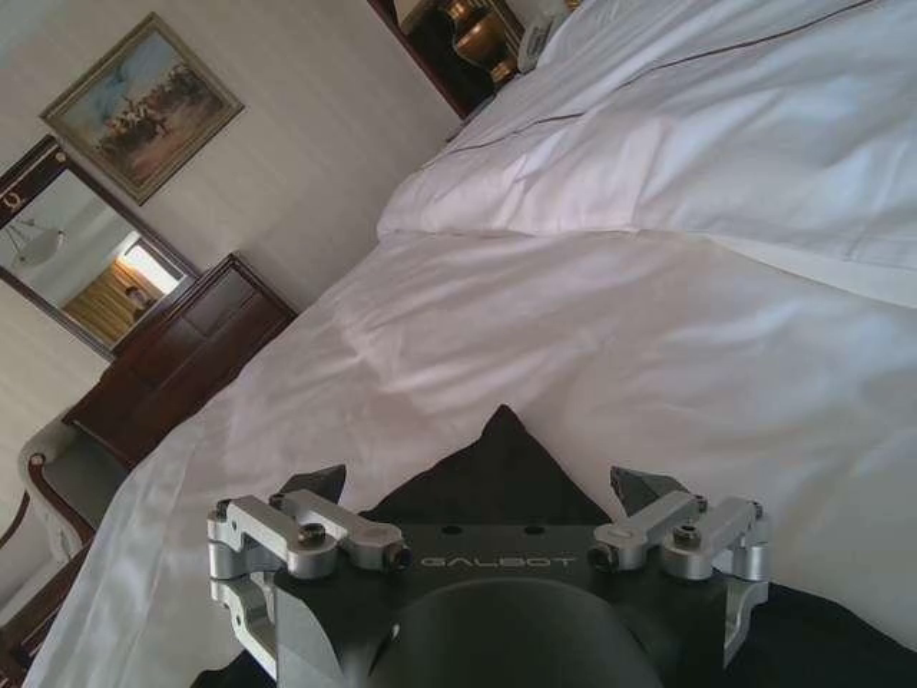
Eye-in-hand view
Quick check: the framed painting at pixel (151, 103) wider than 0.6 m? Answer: yes
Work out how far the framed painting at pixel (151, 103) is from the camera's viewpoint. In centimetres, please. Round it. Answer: 303 cm
